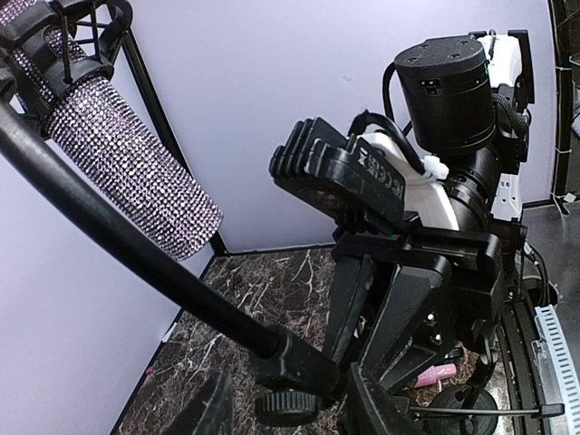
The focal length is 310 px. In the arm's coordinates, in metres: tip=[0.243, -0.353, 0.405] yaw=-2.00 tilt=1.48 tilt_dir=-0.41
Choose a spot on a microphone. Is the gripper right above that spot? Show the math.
Microphone: pixel (128, 173)
Where the gripper would land: (291, 385)
Error right in the image ≈ -0.048 m
Error up in the image ≈ 0.060 m
Image right, in the arm's axes = (cos(yaw), sin(yaw)) = (cos(-2.00), sin(-2.00)) = (-0.416, -0.909)
Image up, in the arm's axes = (-sin(yaw), cos(yaw)) = (0.909, -0.416)
Move = error right × image right + error up × image up = -0.048 × (-0.416, -0.909) + 0.060 × (0.909, -0.416) = (0.075, 0.019) m
Goal = tip + move = (0.243, -0.353) + (0.075, 0.019) = (0.318, -0.334) m
Length of the move = √(0.075² + 0.019²) = 0.077 m
Lined up (within 0.02 m)? 0.077 ≥ 0.02, so no
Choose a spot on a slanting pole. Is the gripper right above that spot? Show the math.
Slanting pole: pixel (119, 239)
Where the gripper would land: (291, 385)
Error right in the image ≈ -0.024 m
Error up in the image ≈ 0.005 m
Image right, in the arm's axes = (cos(yaw), sin(yaw)) = (cos(-2.00), sin(-2.00)) = (-0.416, -0.909)
Image up, in the arm's axes = (-sin(yaw), cos(yaw)) = (0.909, -0.416)
Move = error right × image right + error up × image up = -0.024 × (-0.416, -0.909) + 0.005 × (0.909, -0.416) = (0.015, 0.020) m
Goal = tip + move = (0.243, -0.353) + (0.015, 0.020) = (0.258, -0.333) m
Length of the move = √(0.015² + 0.020²) = 0.025 m
Lined up (within 0.02 m)? 0.025 ≥ 0.02, so no
